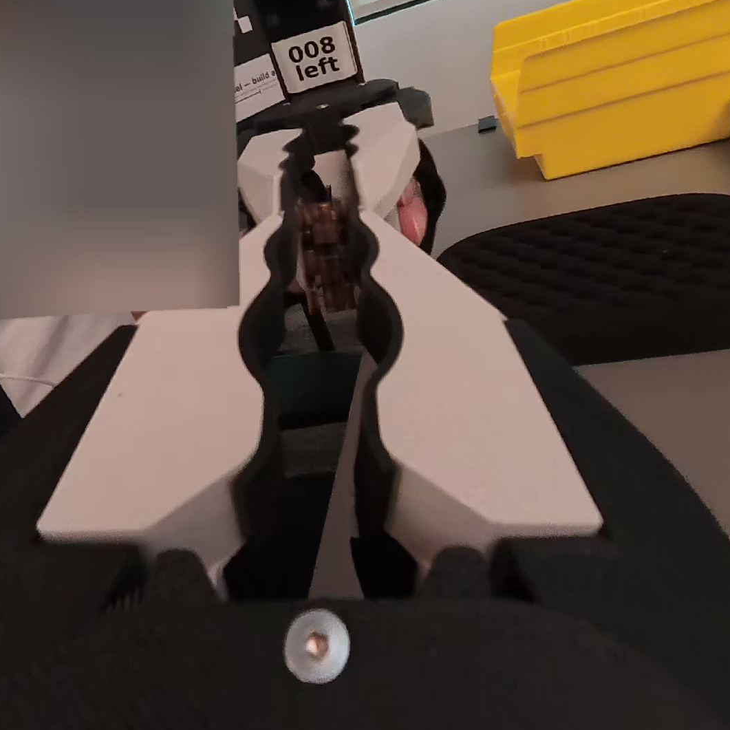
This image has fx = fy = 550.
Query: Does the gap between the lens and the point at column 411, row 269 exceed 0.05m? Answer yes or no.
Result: Yes
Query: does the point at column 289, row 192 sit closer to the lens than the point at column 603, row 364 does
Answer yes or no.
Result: Yes
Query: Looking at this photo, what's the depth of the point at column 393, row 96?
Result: Around 0.242m
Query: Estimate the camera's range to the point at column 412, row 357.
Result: Around 0.089m
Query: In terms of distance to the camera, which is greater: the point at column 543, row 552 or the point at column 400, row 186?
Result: The point at column 400, row 186
